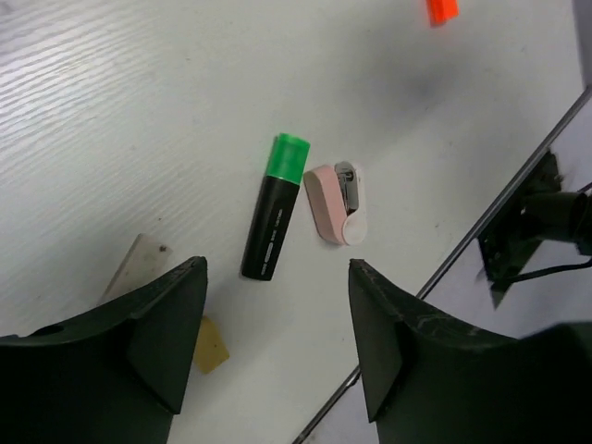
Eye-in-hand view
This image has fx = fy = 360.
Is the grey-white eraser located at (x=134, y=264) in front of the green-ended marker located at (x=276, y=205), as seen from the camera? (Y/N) Y
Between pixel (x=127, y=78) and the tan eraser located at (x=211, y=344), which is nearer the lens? pixel (x=127, y=78)
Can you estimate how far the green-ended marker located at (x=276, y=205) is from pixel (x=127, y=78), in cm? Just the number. 12.1
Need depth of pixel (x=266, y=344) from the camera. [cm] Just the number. 28.3
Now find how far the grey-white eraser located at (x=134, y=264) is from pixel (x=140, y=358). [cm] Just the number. 14.2
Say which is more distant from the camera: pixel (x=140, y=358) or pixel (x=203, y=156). pixel (x=203, y=156)
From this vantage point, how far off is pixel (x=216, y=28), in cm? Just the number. 23.4
